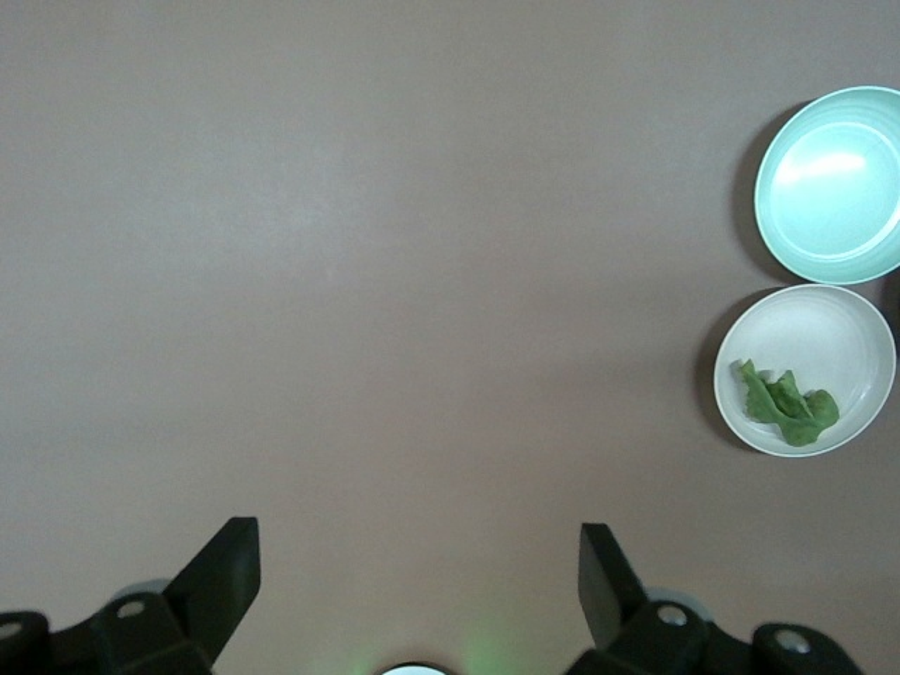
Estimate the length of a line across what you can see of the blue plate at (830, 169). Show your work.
Actual size ≈ 19.0 cm
Edges: (827, 96), (827, 283)
Apparent size = 283 - 96 = 187 px
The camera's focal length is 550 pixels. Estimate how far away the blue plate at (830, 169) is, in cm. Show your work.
Depth = focal length × actual size / apparent size = 550 × 19.0 / 187 = 55.9 cm
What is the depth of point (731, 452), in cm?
64.3
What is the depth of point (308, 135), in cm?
58.0
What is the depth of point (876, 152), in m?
0.567
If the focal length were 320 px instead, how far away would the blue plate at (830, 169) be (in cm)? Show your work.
Depth = focal length × actual size / apparent size = 320 × 19.0 / 187 = 32.5 cm
